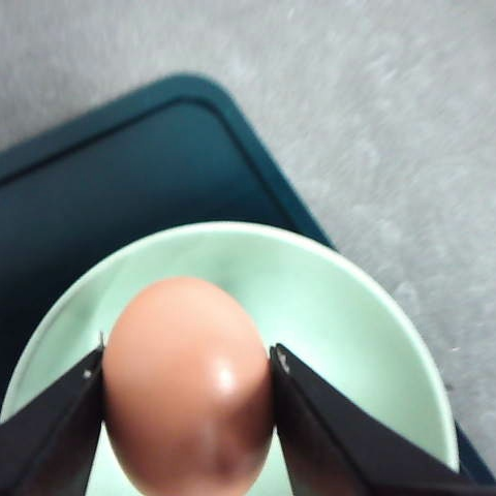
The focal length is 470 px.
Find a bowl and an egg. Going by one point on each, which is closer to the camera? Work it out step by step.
Bowl: at (311, 302), depth ≈ 17.5 cm
Egg: at (190, 415), depth ≈ 10.1 cm
Comparison: 10.1 < 17.5
Answer: egg
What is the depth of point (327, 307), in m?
0.172
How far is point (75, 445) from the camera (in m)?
0.097
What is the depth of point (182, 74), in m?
0.229
